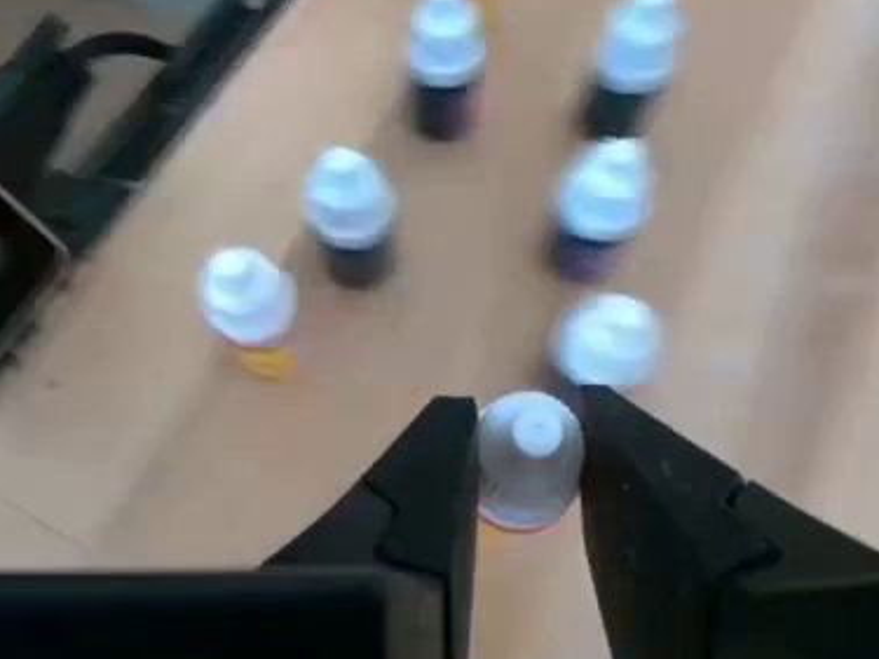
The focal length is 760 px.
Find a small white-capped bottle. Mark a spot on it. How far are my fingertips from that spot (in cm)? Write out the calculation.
Where the fingertips would meet: at (525, 413), depth ≈ 10.9 cm
Small white-capped bottle: at (247, 289), depth ≈ 14.7 cm
Forward = object depth − fingertip depth = 14.7 − 10.9 = 3.8 cm
Right of the fingertips ≈ -5.0 cm
Down from the fingertips ≈ -1.7 cm
Distance = √(forward² + right² + down²) = √(3.8² + (-5.0)² + (-1.7)²) = 6.5 cm
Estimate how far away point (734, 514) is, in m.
0.068
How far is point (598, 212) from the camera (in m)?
0.164
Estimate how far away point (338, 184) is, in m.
0.155
